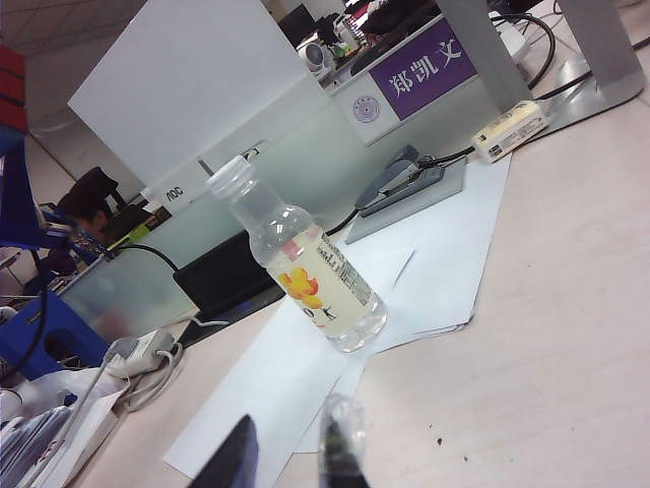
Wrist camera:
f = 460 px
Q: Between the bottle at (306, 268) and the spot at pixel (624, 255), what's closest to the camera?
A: the spot at pixel (624, 255)
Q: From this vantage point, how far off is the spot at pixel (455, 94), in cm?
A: 59.8 cm
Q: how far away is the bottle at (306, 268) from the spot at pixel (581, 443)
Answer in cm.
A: 23.4 cm
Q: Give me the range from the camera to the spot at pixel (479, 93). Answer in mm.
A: 591 mm
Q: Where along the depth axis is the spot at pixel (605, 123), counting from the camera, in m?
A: 0.466 m
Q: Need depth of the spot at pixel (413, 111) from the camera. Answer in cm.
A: 62.1 cm
